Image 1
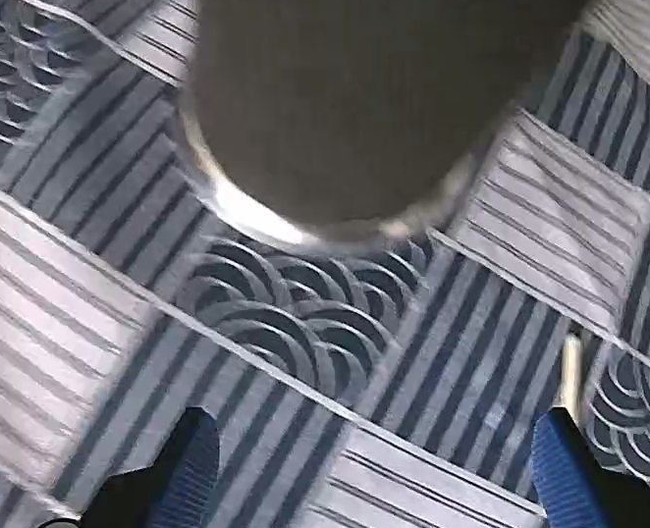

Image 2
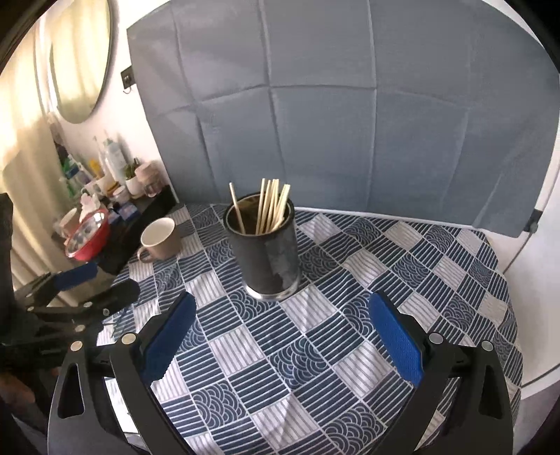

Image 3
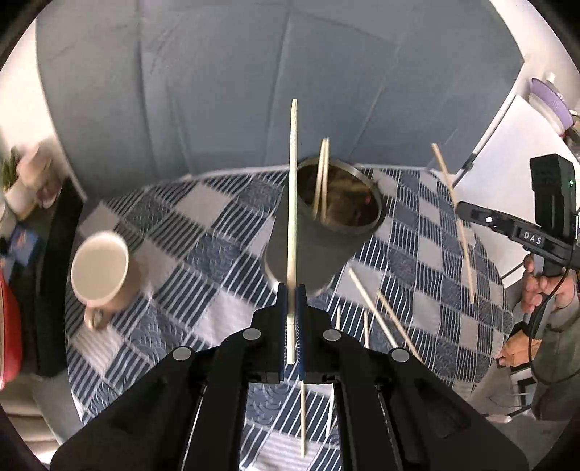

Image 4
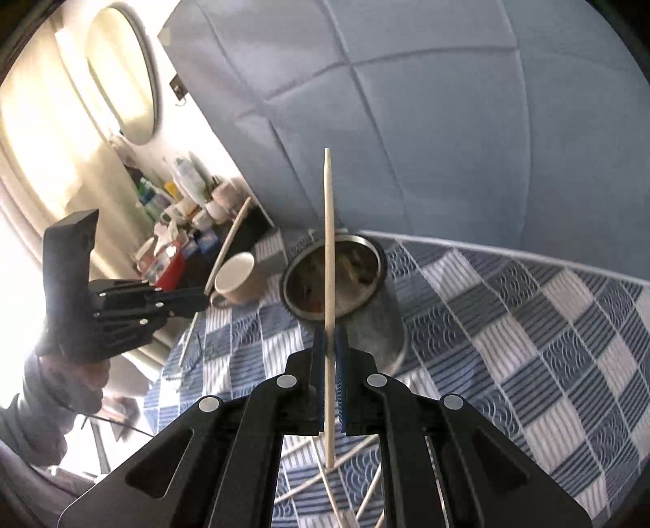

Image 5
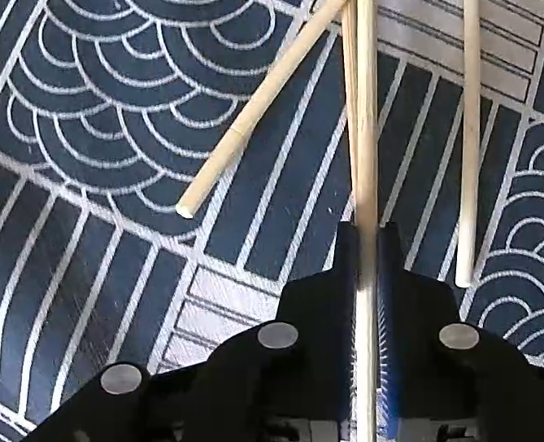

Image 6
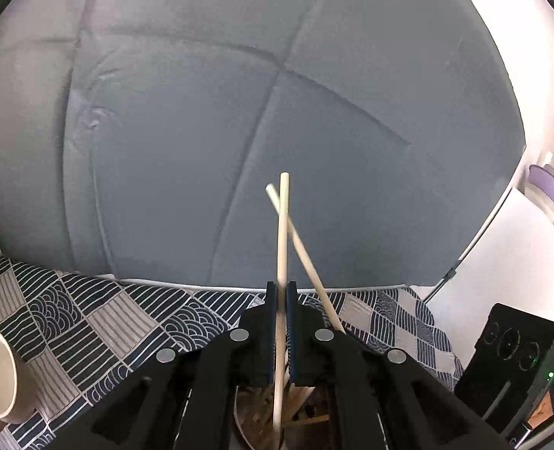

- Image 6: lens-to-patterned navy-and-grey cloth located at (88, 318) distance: 21.6 cm.
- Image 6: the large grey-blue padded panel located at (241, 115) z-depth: 20.3 cm.
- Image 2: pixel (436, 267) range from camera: 38.4 cm.
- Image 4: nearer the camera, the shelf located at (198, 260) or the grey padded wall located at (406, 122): The grey padded wall.
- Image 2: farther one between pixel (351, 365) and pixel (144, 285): Pixel (144, 285).
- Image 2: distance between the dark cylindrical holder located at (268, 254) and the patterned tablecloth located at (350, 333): 19.6 cm.
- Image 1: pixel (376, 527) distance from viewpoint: 18.4 cm.
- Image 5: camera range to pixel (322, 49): 13.6 cm.
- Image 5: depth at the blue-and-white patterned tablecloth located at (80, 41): 13.3 cm.
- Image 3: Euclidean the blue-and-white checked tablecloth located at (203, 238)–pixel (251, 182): 15.2 cm.
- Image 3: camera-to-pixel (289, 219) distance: 14.2 cm.
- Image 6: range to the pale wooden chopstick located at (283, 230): 13.6 cm.
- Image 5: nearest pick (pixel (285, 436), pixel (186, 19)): Pixel (285, 436).
